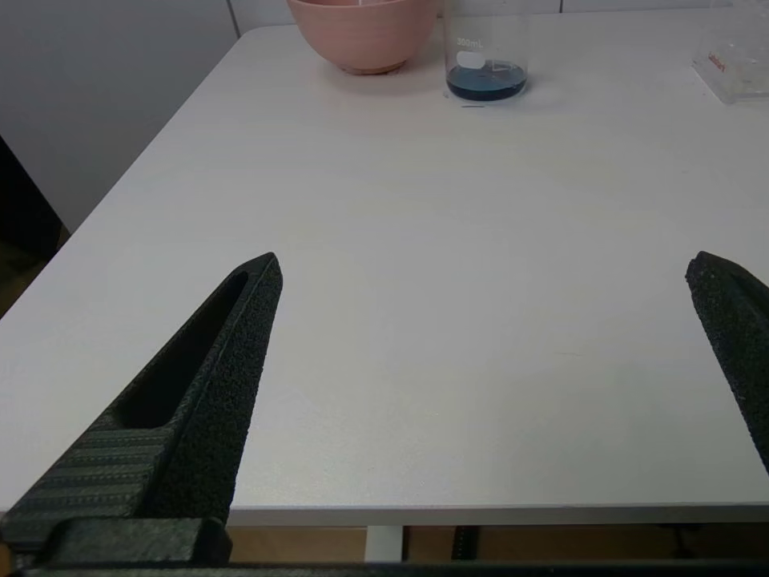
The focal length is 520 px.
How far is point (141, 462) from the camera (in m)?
0.068
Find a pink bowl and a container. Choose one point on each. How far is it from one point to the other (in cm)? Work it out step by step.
Pink bowl: at (367, 37), depth ≈ 46.6 cm
Container: at (485, 25), depth ≈ 42.4 cm
Gap in the image plane ≈ 10.4 cm
Depth gap = 46.6 - 42.4 = 4.2 cm
Straight-line distance = √(gap in the image plane² + depth gap²) = √(10.4² + 4.2²) = 11.2 cm
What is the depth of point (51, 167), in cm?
81.5
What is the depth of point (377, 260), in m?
0.316
